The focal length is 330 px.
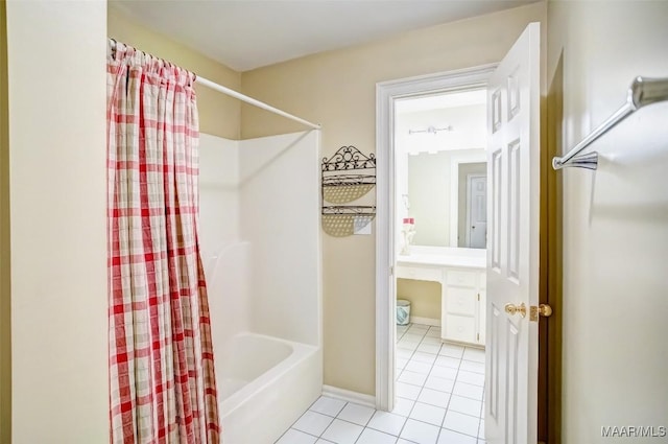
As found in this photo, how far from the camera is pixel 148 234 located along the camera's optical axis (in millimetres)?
1242

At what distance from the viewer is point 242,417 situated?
169 centimetres

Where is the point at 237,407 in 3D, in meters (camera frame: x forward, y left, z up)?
(1.66, 0.49, -0.93)

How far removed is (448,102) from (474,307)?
6.70 feet

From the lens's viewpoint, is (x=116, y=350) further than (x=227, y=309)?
No

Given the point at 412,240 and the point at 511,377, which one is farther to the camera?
the point at 412,240

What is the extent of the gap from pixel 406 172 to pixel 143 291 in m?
3.31

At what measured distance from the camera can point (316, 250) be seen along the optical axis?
241 cm

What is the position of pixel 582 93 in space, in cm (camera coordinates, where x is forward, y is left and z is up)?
(115, -87, 45)

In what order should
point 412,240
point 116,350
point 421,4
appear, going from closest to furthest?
point 116,350 < point 421,4 < point 412,240

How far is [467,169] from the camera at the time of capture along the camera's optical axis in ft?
11.9

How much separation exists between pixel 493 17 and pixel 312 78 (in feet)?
3.98

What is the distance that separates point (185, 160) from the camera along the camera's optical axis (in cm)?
138

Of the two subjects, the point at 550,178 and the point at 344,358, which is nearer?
the point at 550,178

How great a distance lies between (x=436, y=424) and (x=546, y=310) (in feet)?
3.93

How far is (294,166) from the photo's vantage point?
247 centimetres

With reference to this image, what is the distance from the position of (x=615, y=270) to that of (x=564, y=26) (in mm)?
1136

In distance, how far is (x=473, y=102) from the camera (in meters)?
3.31

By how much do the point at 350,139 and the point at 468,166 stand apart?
6.18 feet

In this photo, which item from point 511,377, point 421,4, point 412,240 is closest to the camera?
point 511,377

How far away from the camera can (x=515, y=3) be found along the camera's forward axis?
1804 millimetres

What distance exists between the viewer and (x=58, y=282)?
2.05 ft

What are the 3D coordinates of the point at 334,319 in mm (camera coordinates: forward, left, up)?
(2414, -4, -710)
